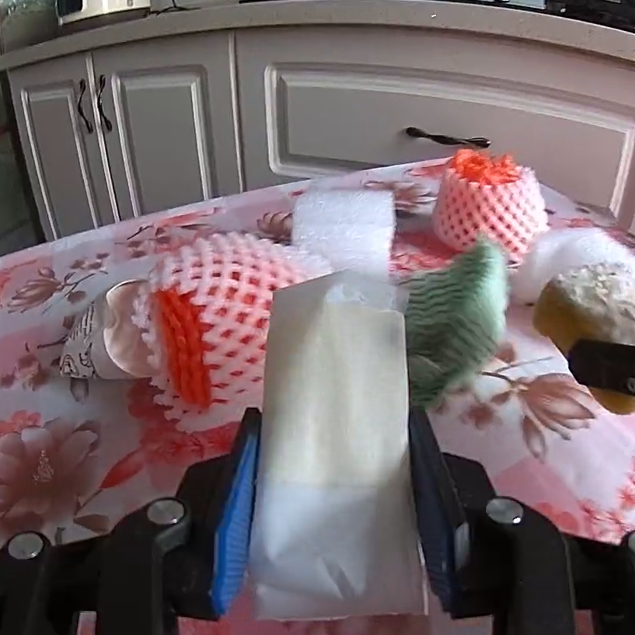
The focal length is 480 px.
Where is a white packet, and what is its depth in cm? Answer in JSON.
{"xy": [336, 546], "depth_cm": 9.6}
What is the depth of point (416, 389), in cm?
22.5
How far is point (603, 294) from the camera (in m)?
0.180
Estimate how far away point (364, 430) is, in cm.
11.0
